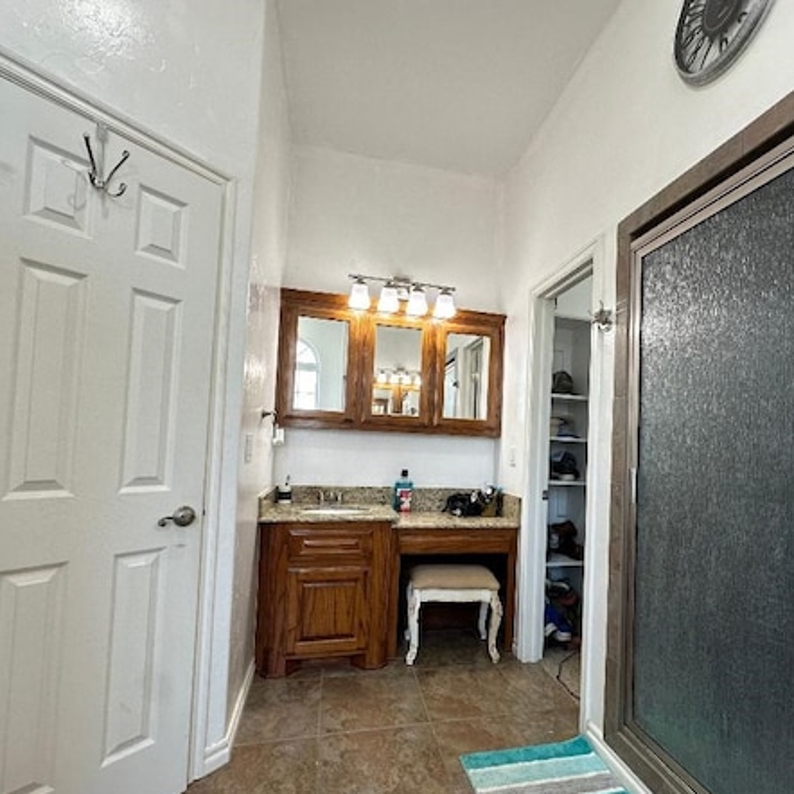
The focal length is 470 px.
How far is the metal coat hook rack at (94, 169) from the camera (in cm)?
131.7
